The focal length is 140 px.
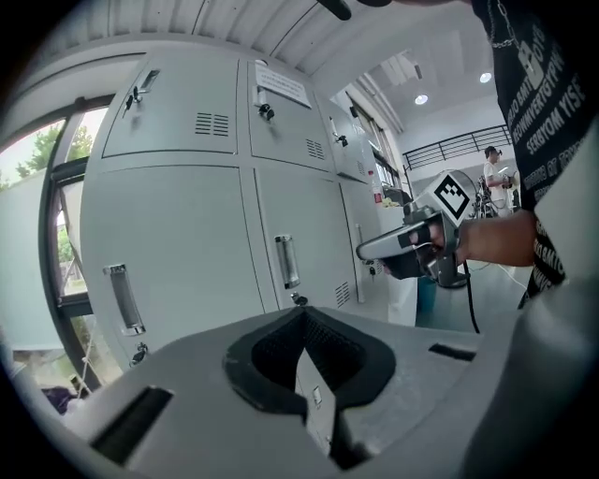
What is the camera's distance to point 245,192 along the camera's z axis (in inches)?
9.97

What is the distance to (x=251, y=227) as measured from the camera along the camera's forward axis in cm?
25.5

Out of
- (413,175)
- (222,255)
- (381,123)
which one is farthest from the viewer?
(413,175)

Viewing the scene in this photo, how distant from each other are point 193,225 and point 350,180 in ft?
1.698

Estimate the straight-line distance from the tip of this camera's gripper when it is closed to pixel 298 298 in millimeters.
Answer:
197

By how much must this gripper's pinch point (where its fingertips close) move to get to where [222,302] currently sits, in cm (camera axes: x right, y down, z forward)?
(-14.1, 5.4, 9.8)

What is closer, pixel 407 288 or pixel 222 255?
pixel 222 255

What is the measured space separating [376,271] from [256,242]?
0.528 m

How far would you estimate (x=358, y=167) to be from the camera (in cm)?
56.5

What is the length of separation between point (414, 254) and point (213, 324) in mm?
350

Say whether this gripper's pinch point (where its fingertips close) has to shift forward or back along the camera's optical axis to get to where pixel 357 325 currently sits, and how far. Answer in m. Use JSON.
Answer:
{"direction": "back", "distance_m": 0.038}

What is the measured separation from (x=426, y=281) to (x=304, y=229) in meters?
1.519

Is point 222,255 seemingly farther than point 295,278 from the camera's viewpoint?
No

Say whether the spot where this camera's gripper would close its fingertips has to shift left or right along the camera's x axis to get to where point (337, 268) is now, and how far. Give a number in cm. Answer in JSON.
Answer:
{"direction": "right", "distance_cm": 9.5}

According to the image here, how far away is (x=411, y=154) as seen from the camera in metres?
4.622

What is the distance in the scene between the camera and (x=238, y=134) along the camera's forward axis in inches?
9.77

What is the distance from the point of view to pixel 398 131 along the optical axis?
4.662m

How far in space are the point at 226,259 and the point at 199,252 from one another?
44mm

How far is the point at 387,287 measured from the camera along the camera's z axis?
0.645 m

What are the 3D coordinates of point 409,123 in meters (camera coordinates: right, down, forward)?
(4.610, -4.939, 4.150)

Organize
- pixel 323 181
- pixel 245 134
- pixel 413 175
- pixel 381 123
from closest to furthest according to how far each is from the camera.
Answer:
pixel 245 134 < pixel 323 181 < pixel 381 123 < pixel 413 175

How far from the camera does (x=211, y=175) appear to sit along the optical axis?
0.215 metres

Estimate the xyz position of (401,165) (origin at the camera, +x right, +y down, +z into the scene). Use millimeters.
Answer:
(3735, -2761, 4274)

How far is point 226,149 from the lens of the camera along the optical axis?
23.3 cm

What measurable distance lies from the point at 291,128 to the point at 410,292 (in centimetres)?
105.0

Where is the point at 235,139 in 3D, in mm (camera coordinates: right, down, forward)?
(-138, -208, 244)
